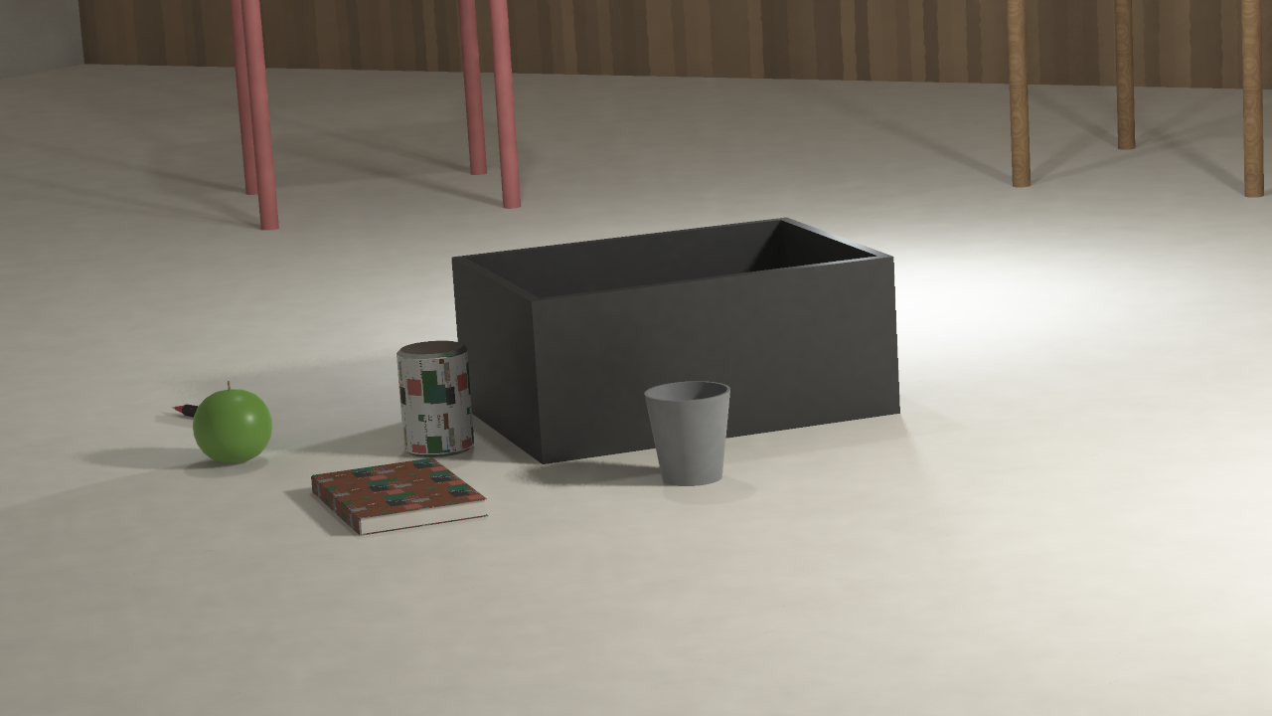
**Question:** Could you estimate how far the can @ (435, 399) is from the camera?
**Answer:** approx. 305 centimetres

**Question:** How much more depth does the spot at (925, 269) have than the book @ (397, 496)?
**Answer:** approx. 106 centimetres

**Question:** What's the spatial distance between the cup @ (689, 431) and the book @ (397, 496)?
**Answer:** approx. 29 centimetres

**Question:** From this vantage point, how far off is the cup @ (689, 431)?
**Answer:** approx. 287 centimetres

